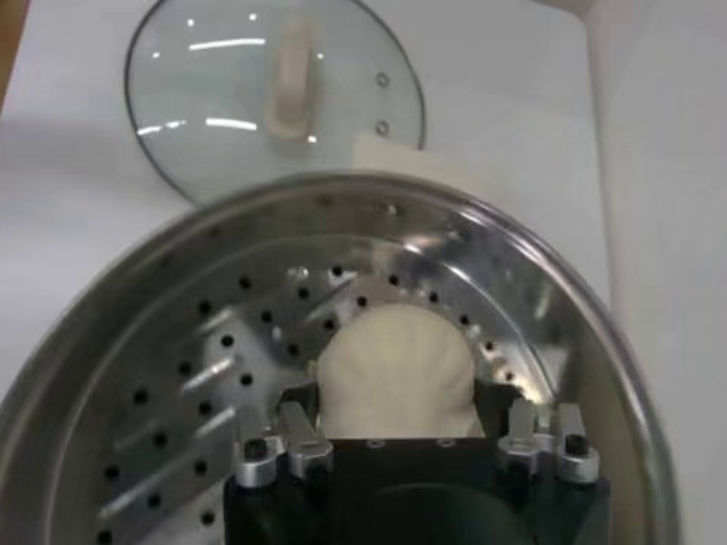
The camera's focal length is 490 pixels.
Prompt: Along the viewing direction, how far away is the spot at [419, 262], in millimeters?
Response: It's 300 mm away.

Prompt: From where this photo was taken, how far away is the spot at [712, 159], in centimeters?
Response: The depth is 45.9 cm.

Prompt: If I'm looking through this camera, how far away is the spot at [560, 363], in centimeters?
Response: It's about 28.0 cm away.

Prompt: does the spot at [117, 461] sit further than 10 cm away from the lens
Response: yes

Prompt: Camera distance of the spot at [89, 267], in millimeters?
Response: The camera is 399 mm from the spot at [89, 267].

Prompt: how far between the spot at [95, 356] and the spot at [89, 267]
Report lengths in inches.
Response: They're about 8.1 in apart.

